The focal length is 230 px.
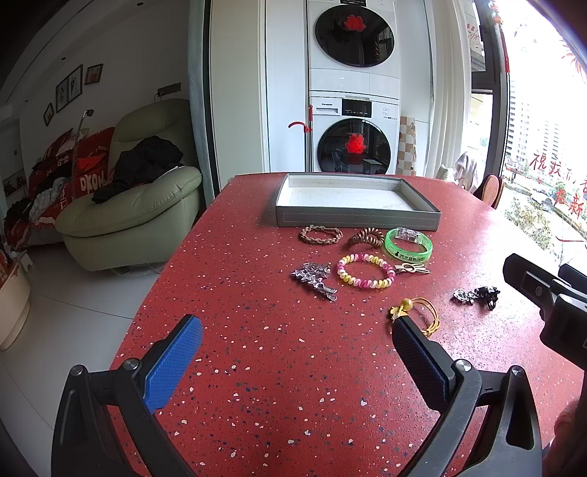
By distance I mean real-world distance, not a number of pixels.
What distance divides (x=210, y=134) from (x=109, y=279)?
1.076 m

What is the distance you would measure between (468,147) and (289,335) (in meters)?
1.497

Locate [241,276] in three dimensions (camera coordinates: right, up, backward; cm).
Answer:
(-6.8, -3.1, -27.4)

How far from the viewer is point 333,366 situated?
0.169 m

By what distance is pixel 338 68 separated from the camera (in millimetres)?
1026

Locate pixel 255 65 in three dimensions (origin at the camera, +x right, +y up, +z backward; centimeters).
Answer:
(-19.6, 91.1, -81.9)

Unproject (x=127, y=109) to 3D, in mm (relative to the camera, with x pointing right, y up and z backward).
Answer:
(-1684, 1420, -1448)

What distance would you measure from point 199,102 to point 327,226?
3.556 ft

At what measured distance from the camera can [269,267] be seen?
28.5cm

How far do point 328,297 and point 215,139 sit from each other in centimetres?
113.0

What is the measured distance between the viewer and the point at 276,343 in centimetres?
19.1

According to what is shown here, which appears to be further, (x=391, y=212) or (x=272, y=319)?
(x=391, y=212)

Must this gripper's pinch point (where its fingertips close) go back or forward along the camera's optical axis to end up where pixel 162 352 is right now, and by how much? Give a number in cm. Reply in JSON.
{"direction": "back", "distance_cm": 5.7}

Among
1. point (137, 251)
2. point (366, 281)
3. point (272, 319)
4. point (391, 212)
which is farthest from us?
point (137, 251)

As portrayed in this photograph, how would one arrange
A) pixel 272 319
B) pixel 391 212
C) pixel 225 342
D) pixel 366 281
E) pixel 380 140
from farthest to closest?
pixel 380 140, pixel 391 212, pixel 366 281, pixel 272 319, pixel 225 342

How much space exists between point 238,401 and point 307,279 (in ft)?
0.485

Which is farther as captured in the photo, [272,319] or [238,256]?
[238,256]

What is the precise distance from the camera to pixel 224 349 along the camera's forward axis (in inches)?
7.33

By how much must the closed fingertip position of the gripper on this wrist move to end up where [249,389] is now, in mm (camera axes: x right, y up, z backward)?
(-36, -75, -22)

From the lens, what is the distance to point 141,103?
144.8 cm

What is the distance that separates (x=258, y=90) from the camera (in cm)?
90.1

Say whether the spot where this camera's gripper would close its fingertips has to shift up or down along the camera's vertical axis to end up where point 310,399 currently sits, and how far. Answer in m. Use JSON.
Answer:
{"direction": "down", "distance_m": 0.078}

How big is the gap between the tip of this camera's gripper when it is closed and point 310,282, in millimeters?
116

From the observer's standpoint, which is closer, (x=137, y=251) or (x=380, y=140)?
(x=137, y=251)

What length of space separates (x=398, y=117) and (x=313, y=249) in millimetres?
1395

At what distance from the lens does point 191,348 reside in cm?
9.6

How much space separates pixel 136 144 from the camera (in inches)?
46.12
